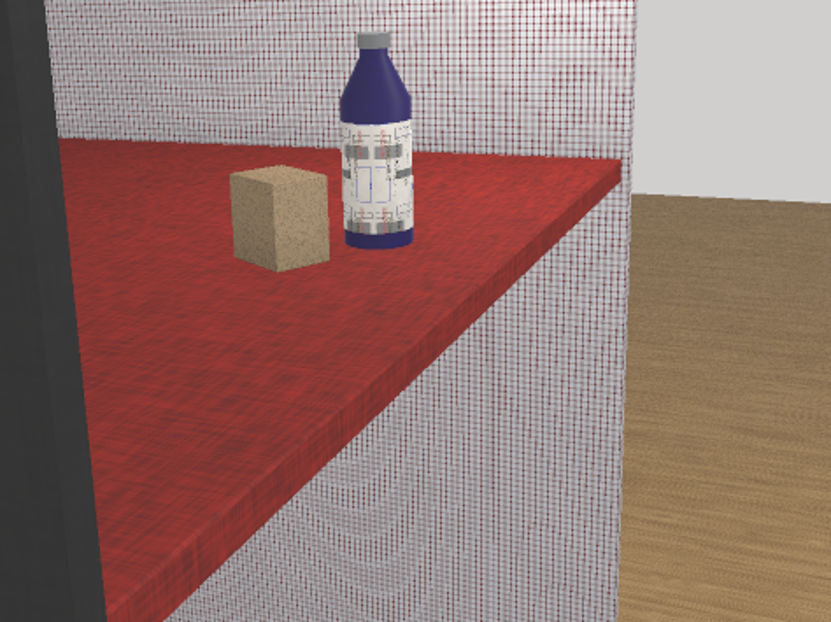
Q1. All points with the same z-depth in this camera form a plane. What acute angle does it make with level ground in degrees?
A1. 72

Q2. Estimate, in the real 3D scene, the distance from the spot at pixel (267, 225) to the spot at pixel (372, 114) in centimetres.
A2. 13.9

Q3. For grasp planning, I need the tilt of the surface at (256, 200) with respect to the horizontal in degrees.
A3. 90

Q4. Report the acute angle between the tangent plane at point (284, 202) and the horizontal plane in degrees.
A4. 90

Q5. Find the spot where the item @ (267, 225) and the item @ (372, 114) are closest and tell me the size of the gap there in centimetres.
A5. 4.4

